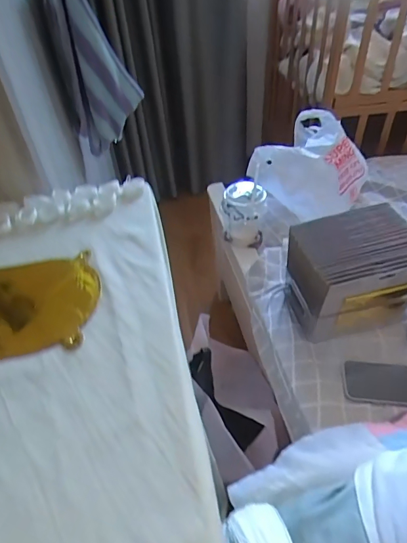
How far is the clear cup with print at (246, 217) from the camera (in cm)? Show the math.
Edge pixels: (243, 179), (243, 247)
Physical size ≈ 15.7 cm
Apparent size = 247 - 179 = 68 px
Focal length ≈ 380 px
Distance from the camera = focal length * physical size / apparent size = 380 * 15.7 / 68 = 87.7 cm
